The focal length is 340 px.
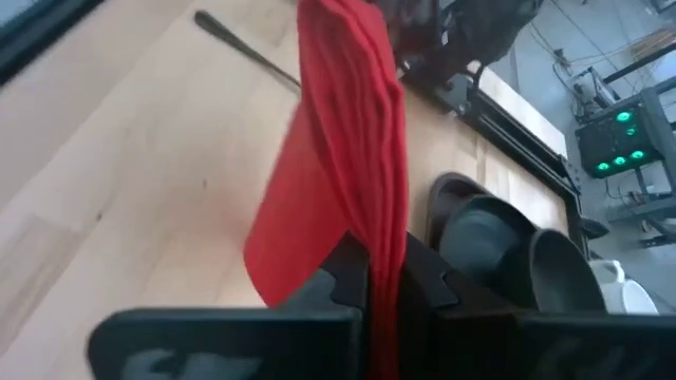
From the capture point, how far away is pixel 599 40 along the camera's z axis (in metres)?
4.153

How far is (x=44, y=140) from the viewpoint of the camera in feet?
0.761

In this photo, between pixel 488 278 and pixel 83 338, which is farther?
pixel 488 278

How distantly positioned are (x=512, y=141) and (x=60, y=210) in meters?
0.592

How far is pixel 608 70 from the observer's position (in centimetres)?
397.2

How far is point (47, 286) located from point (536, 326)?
26.1cm

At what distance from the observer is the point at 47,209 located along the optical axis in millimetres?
219

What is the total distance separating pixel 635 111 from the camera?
2857 millimetres

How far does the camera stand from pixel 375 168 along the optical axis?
0.089 metres

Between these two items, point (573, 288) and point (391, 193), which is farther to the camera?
point (573, 288)

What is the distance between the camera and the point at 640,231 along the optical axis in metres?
3.156

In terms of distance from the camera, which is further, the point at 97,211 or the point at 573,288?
the point at 573,288

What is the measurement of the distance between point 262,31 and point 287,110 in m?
0.099

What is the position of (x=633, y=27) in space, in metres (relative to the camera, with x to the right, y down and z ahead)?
(3.909, -2.116, 4.501)

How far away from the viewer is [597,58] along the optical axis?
3974 mm

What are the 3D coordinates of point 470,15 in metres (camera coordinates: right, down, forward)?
(0.162, -0.210, 0.415)

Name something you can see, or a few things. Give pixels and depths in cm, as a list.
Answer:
- napkin (379,248): 8.5 cm

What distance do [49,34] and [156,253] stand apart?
0.186 meters
